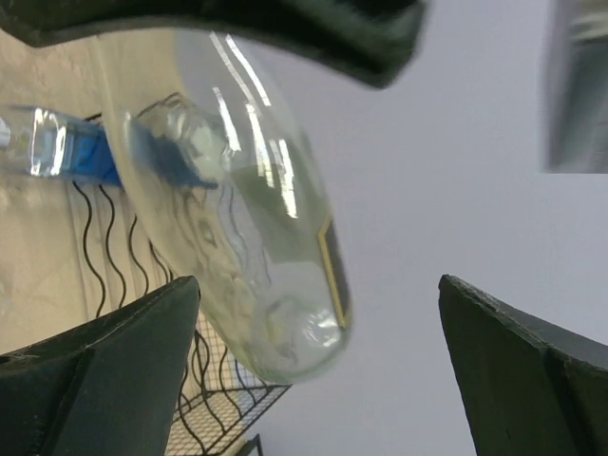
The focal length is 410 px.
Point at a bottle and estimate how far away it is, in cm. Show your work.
Pixel: (51, 146)
Endpoints: (34, 175), (43, 108)
Apparent size = sqrt((43 - 34)^2 + (175 - 108)^2) = 68 px
Actual size: about 5.9 cm
Depth = focal length * actual size / apparent size = 410 * 5.9 / 68 = 35.6 cm
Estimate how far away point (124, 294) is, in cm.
51.0
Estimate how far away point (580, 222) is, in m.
0.573
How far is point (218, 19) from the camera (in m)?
0.082
